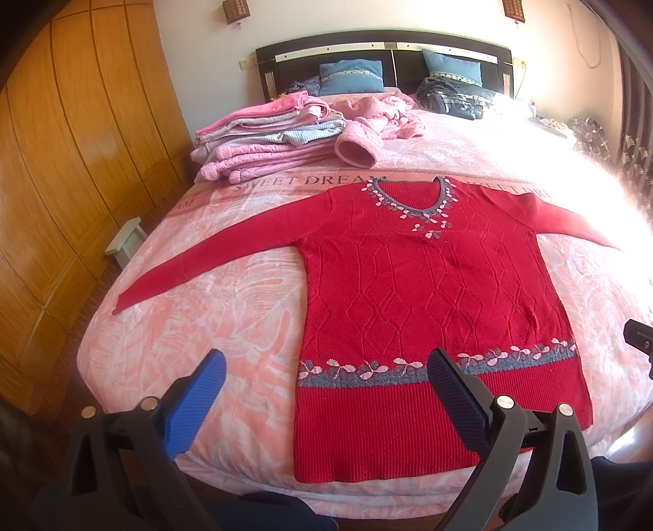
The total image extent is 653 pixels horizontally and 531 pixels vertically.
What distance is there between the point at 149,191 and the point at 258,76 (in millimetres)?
1225

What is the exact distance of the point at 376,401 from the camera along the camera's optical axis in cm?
24.6

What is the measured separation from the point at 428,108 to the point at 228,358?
152.5 centimetres

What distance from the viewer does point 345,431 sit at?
22.9cm

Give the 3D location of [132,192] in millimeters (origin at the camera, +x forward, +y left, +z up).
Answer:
(1320, 1375, 607)

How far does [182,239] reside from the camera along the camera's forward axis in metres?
0.534

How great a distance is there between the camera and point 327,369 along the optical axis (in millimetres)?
281

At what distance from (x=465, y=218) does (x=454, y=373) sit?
433 mm

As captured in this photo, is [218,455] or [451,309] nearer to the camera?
[218,455]

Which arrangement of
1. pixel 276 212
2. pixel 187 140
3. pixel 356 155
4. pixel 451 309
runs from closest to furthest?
pixel 451 309, pixel 276 212, pixel 356 155, pixel 187 140

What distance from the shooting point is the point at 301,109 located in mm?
587

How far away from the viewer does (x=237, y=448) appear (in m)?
0.226

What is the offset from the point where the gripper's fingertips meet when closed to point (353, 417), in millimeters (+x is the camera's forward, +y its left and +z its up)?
(107, -29, -113)

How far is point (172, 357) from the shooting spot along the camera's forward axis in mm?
315

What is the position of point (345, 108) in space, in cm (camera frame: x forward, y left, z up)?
(85.9, -8.2, 69.9)

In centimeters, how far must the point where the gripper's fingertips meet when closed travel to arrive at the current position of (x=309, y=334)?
18.9

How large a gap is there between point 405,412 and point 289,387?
135mm

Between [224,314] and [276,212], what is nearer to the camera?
[224,314]

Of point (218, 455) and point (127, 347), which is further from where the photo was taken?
point (127, 347)

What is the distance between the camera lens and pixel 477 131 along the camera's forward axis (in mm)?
832

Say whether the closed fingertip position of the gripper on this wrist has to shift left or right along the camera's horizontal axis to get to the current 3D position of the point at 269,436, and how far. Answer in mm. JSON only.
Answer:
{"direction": "left", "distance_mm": 61}

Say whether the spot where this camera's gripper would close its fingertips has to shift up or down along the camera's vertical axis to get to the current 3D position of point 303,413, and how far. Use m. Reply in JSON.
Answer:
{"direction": "down", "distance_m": 0.113}

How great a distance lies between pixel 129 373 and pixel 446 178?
75.8 cm

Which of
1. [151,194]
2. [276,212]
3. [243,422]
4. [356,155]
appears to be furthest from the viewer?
[151,194]

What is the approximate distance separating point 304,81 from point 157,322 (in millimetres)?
1776

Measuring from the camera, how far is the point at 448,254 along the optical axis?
14.60 inches

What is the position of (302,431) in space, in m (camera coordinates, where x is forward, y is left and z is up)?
(0.232, 0.025, -0.164)
